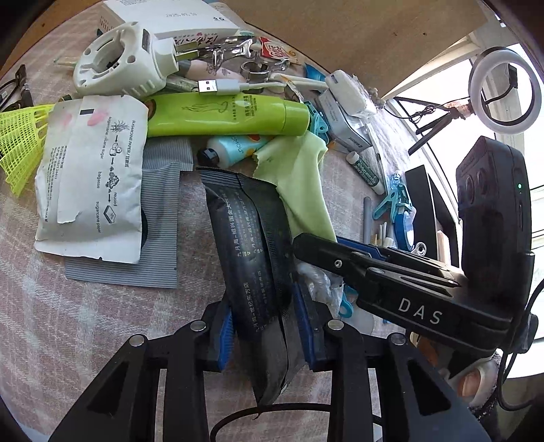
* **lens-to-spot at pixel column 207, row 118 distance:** 12 centimeters.
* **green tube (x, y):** column 224, row 113
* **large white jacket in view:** No.
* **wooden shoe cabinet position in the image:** Wooden shoe cabinet not found.
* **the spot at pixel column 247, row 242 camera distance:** 10 centimeters.
